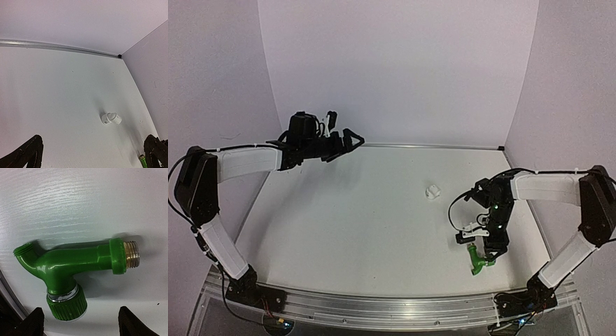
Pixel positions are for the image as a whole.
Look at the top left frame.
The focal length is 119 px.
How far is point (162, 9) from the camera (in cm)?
49.2
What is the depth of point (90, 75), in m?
0.495
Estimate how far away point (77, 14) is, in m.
0.383
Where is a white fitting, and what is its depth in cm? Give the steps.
Pixel: (111, 118)
Edges: (100, 118), (121, 118)
Size in pixels = 121 - 100 = 21 px
Actual size ≈ 7.6 cm
Depth = focal length · actual size / size in pixels = 119 · 7.6 / 21 = 43.1 cm
